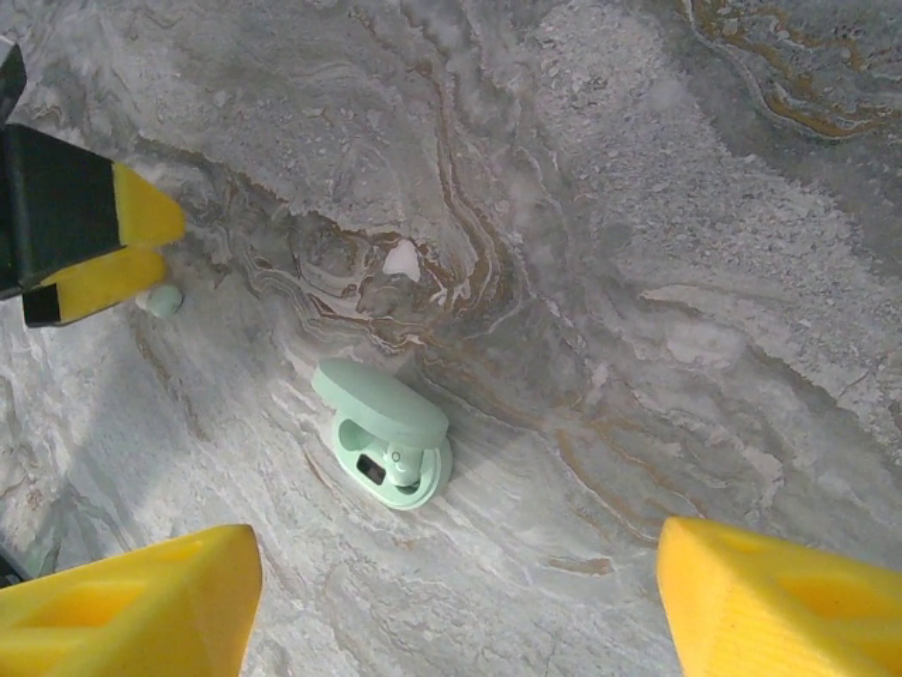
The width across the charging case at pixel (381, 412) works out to 7 cm.
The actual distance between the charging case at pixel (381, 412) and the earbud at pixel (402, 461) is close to 4 cm.
